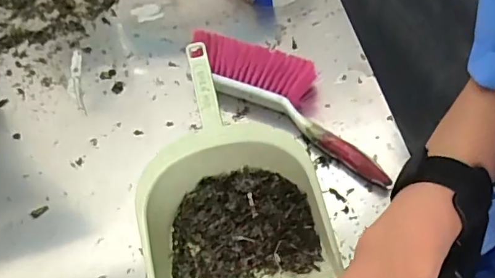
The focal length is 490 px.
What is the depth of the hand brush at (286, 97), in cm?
67.8
